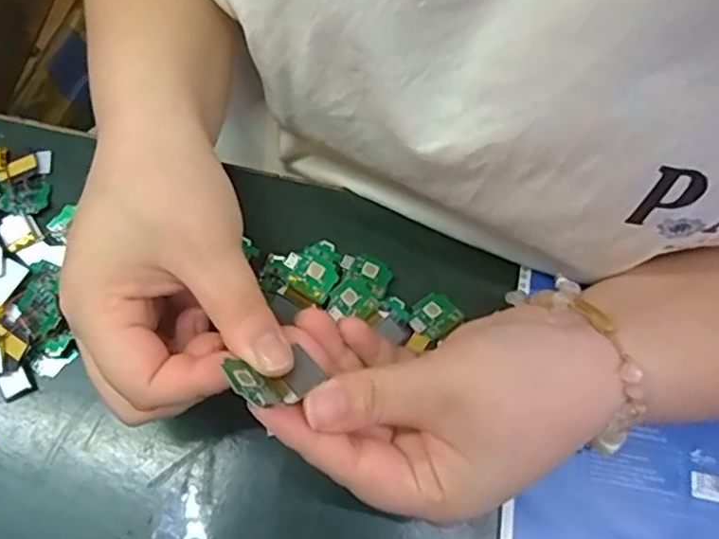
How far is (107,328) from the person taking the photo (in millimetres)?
217

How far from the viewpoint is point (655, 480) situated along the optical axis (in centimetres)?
30.0

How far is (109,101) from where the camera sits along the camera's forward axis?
0.847 feet

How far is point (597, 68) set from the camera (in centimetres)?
20.2

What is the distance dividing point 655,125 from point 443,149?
0.072 m

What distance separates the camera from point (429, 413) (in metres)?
0.228

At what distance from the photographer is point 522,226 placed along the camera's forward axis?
269mm

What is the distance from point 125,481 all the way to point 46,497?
0.035 metres

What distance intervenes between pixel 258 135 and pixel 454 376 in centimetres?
21.9

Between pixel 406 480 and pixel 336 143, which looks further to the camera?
pixel 336 143

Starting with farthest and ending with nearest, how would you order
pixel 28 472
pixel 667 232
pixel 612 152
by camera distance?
pixel 28 472
pixel 667 232
pixel 612 152

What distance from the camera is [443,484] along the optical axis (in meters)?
0.232

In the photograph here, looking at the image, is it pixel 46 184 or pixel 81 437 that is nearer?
pixel 81 437

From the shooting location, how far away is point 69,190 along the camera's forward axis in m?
0.326

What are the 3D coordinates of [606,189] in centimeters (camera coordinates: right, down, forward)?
(8.7, -2.8, 23.2)

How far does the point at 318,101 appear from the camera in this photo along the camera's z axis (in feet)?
0.910

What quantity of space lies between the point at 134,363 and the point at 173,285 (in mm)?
32

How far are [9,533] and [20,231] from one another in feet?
0.469

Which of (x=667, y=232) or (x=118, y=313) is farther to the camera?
(x=667, y=232)

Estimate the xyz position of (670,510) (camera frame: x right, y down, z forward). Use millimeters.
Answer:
(135, 105, 295)

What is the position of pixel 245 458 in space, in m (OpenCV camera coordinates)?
(-0.052, 0.085, 0.288)

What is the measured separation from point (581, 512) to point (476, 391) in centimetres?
10.9

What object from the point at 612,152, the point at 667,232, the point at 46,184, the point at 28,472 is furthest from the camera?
the point at 46,184
